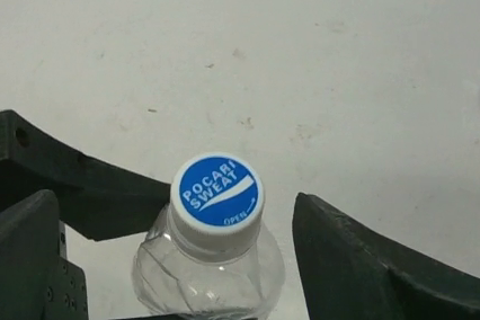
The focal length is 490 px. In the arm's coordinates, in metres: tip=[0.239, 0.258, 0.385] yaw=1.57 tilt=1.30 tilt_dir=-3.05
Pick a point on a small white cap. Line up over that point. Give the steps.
Small white cap: pixel (218, 196)
Spot straight below the gripper: (175, 200)
Error right in the image ≈ 0.013 m
Error up in the image ≈ 0.000 m
Image right, in the arm's axes = (cos(yaw), sin(yaw)) = (cos(1.57), sin(1.57)) = (0.001, 1.000)
Image up, in the arm's axes = (-sin(yaw), cos(yaw)) = (-1.000, 0.001)
Move = error right × image right + error up × image up = 0.013 × (0.001, 1.000) + 0.000 × (-1.000, 0.001) = (0.000, 0.013) m
Target = tip + move = (0.239, 0.258) + (0.000, 0.013) = (0.239, 0.271) m
Distance to move = √(0.000² + 0.013²) = 0.013 m
Lined up before the move (within 0.02 m)? 0.013 < 0.02, so yes
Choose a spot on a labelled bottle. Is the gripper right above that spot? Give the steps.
Labelled bottle: pixel (209, 274)
Spot straight below the gripper: (175, 200)
Error right in the image ≈ 0.001 m
Error up in the image ≈ -0.018 m
Image right, in the arm's axes = (cos(yaw), sin(yaw)) = (cos(1.57), sin(1.57)) = (0.001, 1.000)
Image up, in the arm's axes = (-sin(yaw), cos(yaw)) = (-1.000, 0.001)
Move = error right × image right + error up × image up = 0.001 × (0.001, 1.000) + (-0.018) × (-1.000, 0.001) = (0.018, 0.001) m
Target = tip + move = (0.239, 0.258) + (0.018, 0.001) = (0.257, 0.259) m
Distance to move = √(0.018² + 0.001²) = 0.018 m
Lined up (within 0.02 m)? 0.018 < 0.02, so yes
